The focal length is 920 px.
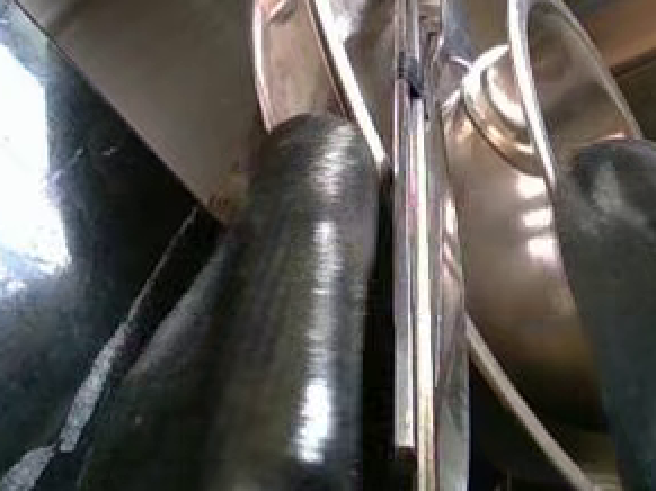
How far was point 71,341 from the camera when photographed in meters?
0.095

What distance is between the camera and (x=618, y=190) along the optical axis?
0.278 feet

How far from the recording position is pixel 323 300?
68mm

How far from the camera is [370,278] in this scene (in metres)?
0.082

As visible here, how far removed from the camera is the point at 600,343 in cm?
8.1

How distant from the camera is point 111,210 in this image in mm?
106

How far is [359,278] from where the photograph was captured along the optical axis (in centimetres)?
7.4

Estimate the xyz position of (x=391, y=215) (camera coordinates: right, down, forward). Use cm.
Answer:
(0.7, -0.4, 10.3)

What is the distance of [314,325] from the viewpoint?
0.214ft

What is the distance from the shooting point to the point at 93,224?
0.103 m

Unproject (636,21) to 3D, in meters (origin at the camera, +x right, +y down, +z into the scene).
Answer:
(0.126, -0.091, 0.361)

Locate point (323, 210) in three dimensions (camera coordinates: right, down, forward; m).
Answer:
(0.000, -0.003, 0.078)
